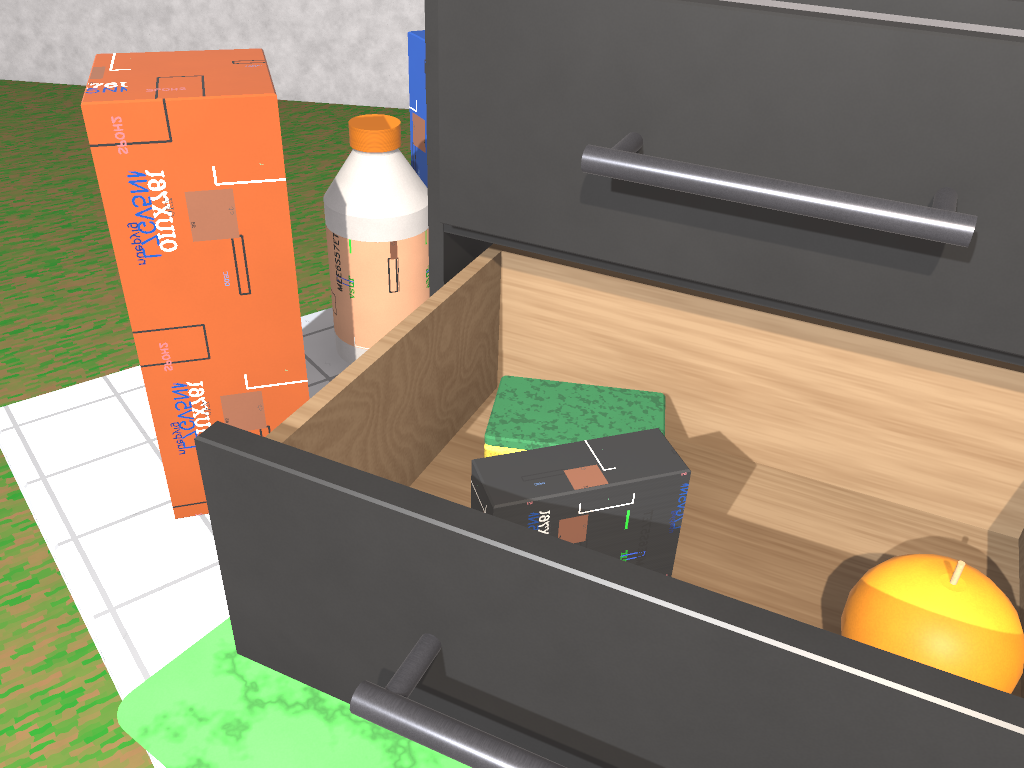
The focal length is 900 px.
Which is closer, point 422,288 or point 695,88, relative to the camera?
point 695,88

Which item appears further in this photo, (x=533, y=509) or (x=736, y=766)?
(x=533, y=509)

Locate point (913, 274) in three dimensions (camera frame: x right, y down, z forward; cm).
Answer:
(15.9, -4.3, 35.4)

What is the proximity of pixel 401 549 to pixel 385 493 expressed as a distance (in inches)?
0.77

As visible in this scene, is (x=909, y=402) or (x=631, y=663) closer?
(x=631, y=663)

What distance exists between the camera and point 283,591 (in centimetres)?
33.4

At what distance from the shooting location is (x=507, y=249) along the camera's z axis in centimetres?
49.5

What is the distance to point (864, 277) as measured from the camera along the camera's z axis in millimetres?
363

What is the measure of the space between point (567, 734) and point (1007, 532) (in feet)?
0.899

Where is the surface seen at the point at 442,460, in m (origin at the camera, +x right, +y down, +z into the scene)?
(-0.037, 0.041, 0.482)

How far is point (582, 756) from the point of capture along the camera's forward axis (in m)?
0.306

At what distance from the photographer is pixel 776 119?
34.7 centimetres

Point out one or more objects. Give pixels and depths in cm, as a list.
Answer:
- box (200, 243): 38.1 cm

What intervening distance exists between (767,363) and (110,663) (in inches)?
13.26

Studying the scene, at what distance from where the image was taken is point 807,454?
475 millimetres

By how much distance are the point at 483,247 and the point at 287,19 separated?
317.6 cm

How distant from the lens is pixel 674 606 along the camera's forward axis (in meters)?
0.254

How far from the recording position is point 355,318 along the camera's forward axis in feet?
1.833
